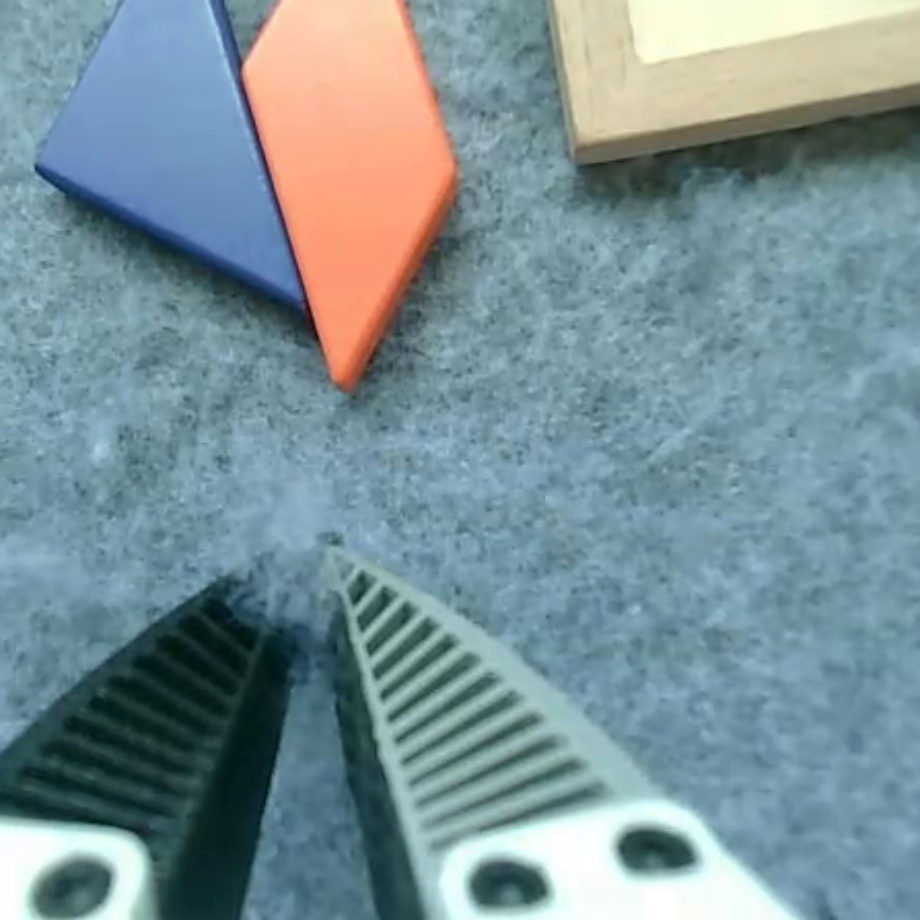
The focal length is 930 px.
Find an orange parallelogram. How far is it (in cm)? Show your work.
Pixel: (344, 108)
Edge pixels: (272, 179), (444, 129)
Apparent size = √((444 - 272)² + (179 - 129)²) = 179 px
Real size ≈ 2.5 cm
Depth = focal length × real size / apparent size = 930 × 2.5 / 179 = 13.0 cm
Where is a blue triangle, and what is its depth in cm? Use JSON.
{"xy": [153, 143], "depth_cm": 13.7}
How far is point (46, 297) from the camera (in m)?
0.148
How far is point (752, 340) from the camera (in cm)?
13.1
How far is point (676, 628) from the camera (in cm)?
13.0
